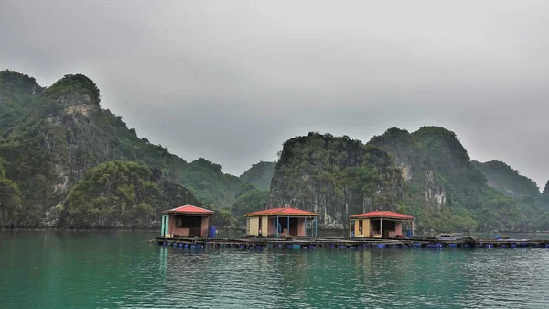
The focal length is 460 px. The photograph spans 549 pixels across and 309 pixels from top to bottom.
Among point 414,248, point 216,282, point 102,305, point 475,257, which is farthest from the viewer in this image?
point 414,248

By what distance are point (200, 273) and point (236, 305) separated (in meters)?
9.62

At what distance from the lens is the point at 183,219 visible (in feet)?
179

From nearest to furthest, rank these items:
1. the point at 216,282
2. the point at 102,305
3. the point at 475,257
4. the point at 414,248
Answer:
the point at 102,305 → the point at 216,282 → the point at 475,257 → the point at 414,248

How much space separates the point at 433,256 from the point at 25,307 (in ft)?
119

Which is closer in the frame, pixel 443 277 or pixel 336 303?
pixel 336 303

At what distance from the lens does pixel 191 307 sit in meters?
18.5

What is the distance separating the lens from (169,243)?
50.9m

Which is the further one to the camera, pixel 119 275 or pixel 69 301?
pixel 119 275

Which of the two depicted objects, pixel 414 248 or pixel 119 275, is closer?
pixel 119 275

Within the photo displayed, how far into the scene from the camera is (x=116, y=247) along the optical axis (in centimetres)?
5034

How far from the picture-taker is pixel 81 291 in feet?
70.9

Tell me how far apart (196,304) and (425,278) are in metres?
15.3

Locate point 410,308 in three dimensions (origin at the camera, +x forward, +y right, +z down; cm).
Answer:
(1891, 563, 637)

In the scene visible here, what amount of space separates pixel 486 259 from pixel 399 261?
35.5ft

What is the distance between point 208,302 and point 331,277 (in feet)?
33.0

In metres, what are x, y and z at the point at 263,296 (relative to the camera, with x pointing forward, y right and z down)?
(21.16, -0.53, 6.58)

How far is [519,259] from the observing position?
4241 centimetres

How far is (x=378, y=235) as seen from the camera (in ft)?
195

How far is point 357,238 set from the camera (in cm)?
5794

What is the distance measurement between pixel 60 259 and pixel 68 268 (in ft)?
20.6

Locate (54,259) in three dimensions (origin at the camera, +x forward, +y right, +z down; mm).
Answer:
(34906, -16845, 7985)

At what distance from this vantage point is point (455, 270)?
32531mm
